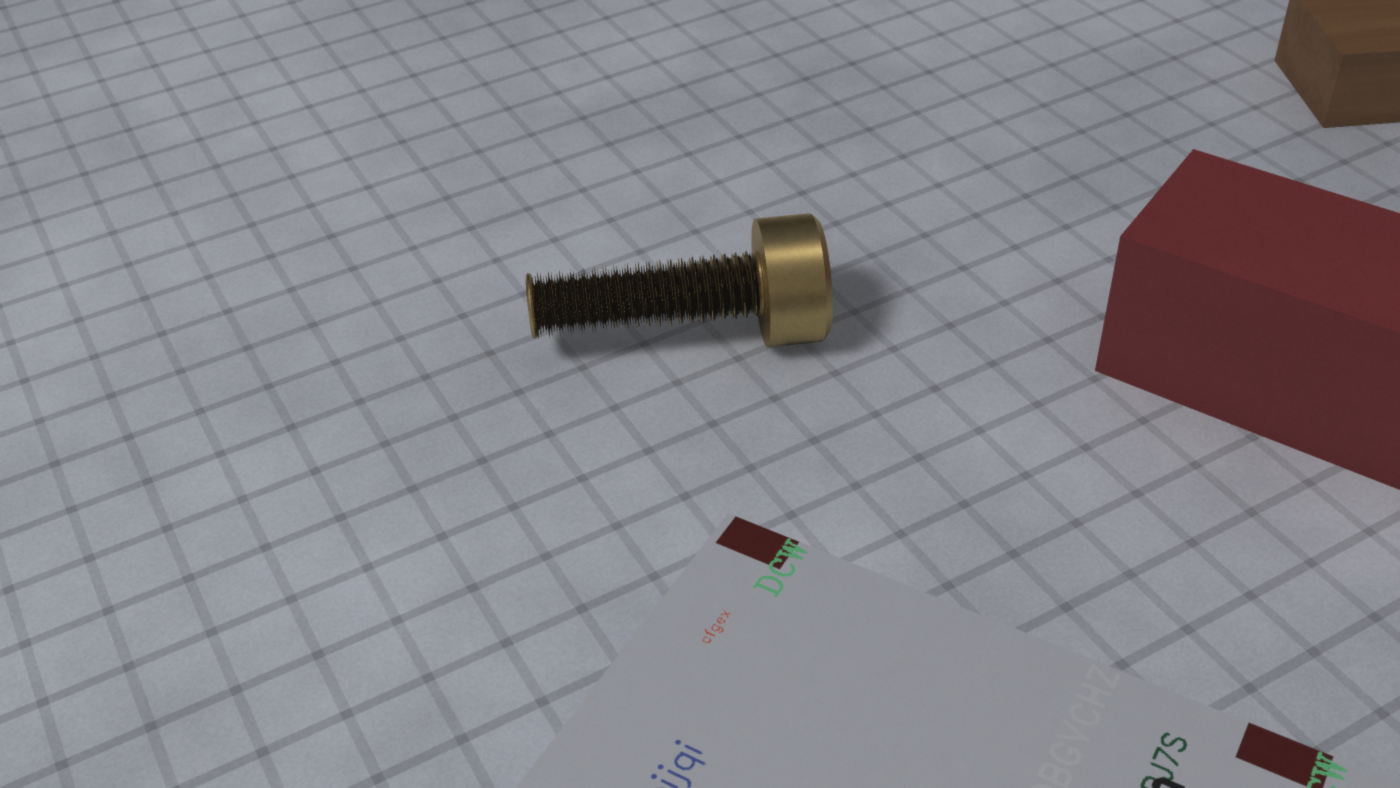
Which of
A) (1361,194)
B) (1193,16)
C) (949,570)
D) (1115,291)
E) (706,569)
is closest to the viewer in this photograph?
(706,569)

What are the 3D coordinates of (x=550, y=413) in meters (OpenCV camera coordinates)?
(-0.034, 0.004, 0.350)

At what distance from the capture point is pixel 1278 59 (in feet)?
1.48

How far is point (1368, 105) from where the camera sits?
42.4cm

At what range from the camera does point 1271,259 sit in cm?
32.2

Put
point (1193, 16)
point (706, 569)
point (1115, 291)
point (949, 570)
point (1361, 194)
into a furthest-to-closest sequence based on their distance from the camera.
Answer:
1. point (1193, 16)
2. point (1361, 194)
3. point (1115, 291)
4. point (949, 570)
5. point (706, 569)

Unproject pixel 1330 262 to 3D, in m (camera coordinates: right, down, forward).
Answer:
(0.132, -0.028, 0.320)

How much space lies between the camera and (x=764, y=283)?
1.153 ft

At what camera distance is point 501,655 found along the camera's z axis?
0.980ft

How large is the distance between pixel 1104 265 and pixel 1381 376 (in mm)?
87

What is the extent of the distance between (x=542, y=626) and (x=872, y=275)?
0.13 meters

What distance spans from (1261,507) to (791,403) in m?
0.10

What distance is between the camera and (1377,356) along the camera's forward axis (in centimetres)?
30.9

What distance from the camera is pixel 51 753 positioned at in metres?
0.28

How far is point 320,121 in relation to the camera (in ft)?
1.47

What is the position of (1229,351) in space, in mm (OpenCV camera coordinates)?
(114, -9, 330)

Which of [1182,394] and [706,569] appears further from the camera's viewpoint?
[1182,394]

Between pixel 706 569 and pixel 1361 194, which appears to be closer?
pixel 706 569

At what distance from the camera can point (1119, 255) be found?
0.33 m

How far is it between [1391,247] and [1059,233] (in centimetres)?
9.0

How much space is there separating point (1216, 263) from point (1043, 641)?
0.332 ft

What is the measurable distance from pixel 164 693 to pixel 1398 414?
253 mm

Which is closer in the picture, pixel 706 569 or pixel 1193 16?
pixel 706 569
